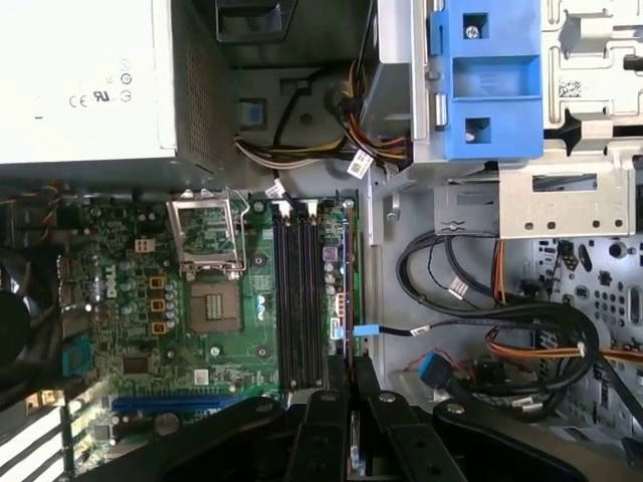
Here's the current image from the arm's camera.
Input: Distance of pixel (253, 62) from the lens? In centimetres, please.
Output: 31.5 cm
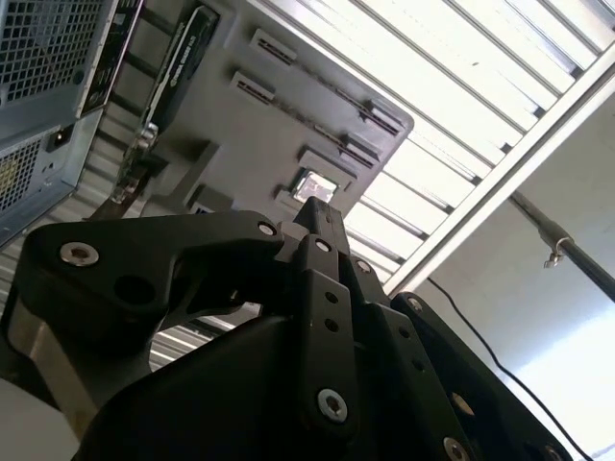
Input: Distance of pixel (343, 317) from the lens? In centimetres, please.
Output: 8.7 cm
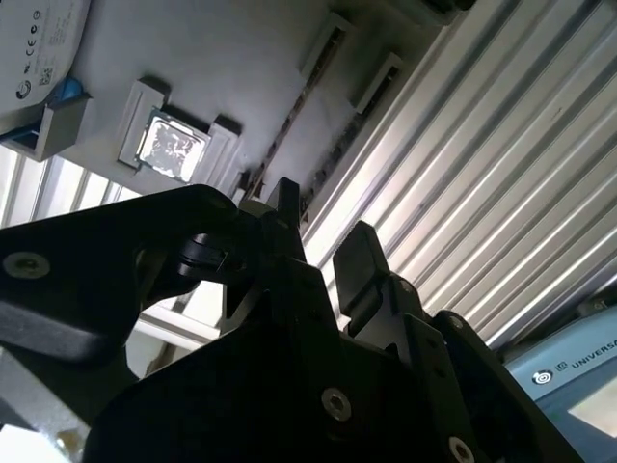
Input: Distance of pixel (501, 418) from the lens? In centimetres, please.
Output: 8.6 cm
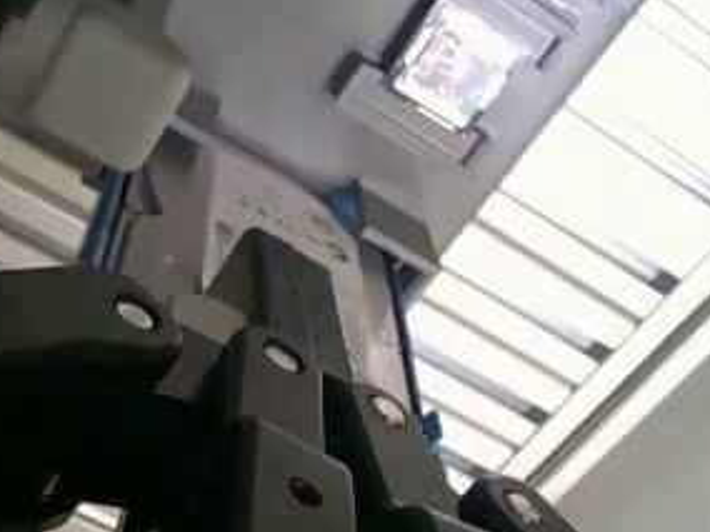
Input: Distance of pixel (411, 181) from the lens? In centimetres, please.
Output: 37.7 cm
